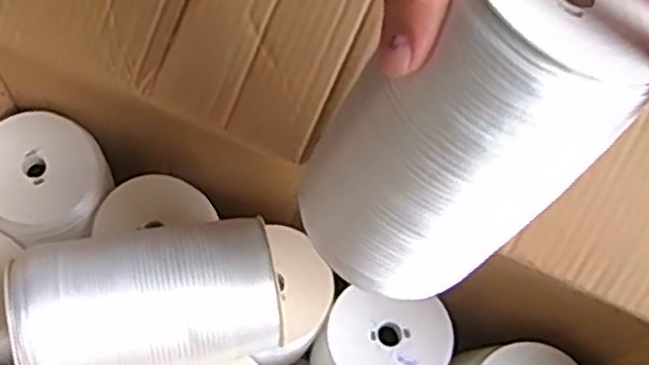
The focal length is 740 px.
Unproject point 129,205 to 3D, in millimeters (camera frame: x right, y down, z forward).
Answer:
(-133, 16, 494)

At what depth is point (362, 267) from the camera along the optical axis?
32.7cm

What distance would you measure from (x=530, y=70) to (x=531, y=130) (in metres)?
0.02

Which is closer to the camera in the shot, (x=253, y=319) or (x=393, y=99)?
(x=393, y=99)

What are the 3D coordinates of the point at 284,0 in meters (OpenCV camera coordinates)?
(-0.023, -0.101, 0.420)

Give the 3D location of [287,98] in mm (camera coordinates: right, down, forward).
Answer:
(-22, -47, 423)

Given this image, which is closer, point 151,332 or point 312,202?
point 312,202

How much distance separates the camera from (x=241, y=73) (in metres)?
0.42

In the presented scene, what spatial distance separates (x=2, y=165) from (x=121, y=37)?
143mm

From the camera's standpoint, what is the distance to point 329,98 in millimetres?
421

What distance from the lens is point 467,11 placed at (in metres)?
0.25

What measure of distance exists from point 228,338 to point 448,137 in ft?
0.66

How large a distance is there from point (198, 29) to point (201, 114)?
4.8 cm

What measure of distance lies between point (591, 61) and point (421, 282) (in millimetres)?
129

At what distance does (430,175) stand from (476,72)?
1.77 inches

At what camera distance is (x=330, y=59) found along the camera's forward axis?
421 millimetres

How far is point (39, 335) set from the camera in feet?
1.25

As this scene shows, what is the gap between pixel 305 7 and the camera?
0.42 metres

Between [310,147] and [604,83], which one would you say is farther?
[310,147]

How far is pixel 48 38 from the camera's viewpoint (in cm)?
42.3

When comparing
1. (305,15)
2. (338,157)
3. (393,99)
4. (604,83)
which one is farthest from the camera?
(305,15)

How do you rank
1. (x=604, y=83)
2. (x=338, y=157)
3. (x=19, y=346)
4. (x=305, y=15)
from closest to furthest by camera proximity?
(x=604, y=83) < (x=338, y=157) < (x=19, y=346) < (x=305, y=15)

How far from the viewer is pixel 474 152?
0.875 feet
